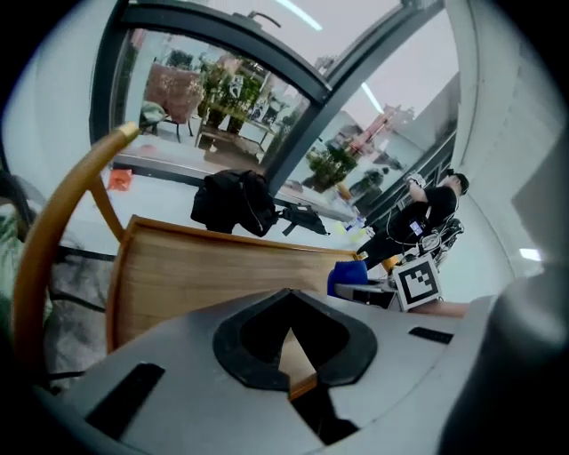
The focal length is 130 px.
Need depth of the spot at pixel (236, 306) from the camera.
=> About 2.9 in
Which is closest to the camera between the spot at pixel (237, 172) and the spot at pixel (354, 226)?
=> The spot at pixel (237, 172)
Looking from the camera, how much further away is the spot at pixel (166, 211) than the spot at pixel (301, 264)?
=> About 4.6 in
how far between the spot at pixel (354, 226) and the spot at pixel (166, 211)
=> About 57.8 in
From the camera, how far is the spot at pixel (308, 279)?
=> About 12.0 in
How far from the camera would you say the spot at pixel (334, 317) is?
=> About 2.5 in
